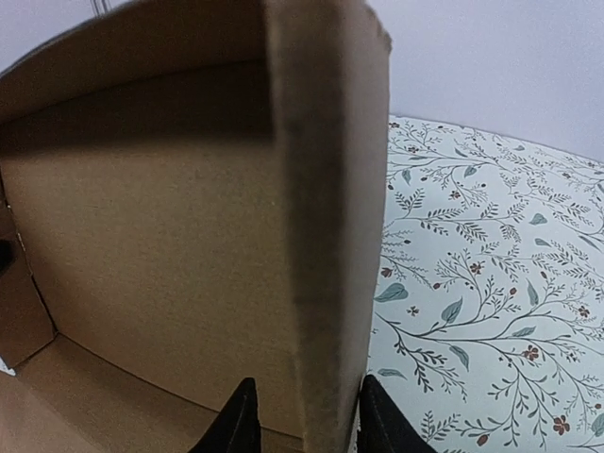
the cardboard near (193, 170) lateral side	left
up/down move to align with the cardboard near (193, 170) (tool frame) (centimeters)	up 5.8
